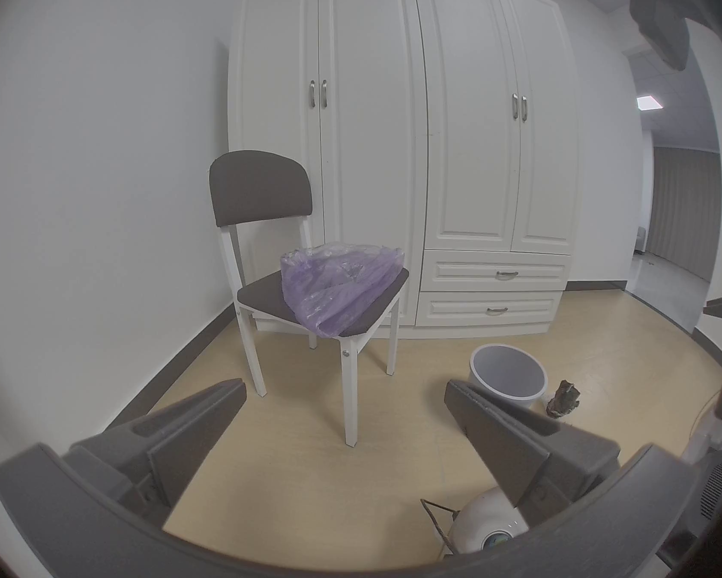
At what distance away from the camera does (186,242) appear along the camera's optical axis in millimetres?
789

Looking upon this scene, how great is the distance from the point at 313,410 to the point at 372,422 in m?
0.200

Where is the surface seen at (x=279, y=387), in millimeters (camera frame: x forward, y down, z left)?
(771, 375, 301)

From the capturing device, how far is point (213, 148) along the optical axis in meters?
0.870

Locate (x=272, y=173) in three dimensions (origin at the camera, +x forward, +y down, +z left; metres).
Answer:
(0.579, -0.344, 0.261)

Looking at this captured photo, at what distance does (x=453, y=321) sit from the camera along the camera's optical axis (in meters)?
1.007

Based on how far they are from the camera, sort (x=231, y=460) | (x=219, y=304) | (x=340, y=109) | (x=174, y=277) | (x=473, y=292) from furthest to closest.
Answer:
1. (x=219, y=304)
2. (x=473, y=292)
3. (x=174, y=277)
4. (x=340, y=109)
5. (x=231, y=460)

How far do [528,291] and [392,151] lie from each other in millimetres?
882

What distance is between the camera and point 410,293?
956 millimetres

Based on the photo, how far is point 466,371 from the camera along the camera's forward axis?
33.53 inches

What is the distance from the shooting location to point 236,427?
1.937 feet

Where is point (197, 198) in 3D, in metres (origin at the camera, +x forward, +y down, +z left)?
(0.826, -0.416, 0.762)

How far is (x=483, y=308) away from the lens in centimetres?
97.5

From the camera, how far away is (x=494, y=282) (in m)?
0.914

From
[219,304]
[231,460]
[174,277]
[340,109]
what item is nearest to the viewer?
[231,460]

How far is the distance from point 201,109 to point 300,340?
4.109ft

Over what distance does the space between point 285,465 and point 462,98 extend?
1336mm

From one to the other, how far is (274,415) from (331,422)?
0.626ft

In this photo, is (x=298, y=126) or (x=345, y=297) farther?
(x=298, y=126)

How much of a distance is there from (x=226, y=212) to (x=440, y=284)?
83.2 cm

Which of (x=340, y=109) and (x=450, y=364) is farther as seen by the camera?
(x=450, y=364)

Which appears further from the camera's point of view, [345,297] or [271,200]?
[271,200]

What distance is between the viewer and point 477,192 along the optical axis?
0.770 metres
